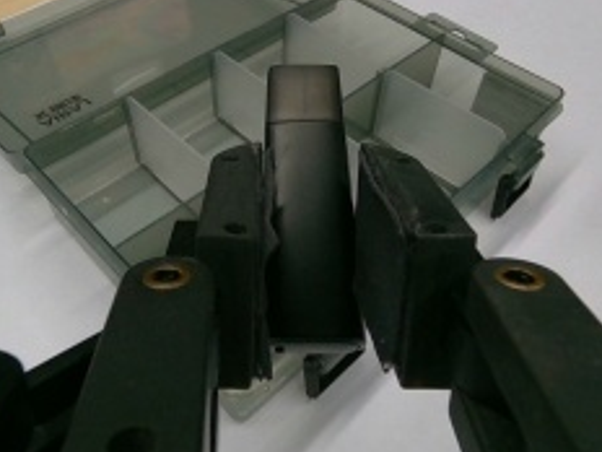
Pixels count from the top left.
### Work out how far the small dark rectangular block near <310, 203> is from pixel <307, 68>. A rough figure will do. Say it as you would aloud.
Thirty-one millimetres.

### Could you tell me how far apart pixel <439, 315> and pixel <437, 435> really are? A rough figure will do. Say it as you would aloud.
One hundred thirty-four millimetres.

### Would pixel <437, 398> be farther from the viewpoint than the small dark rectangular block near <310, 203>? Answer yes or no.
Yes.

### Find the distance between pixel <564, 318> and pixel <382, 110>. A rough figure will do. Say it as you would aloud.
Two hundred ten millimetres.

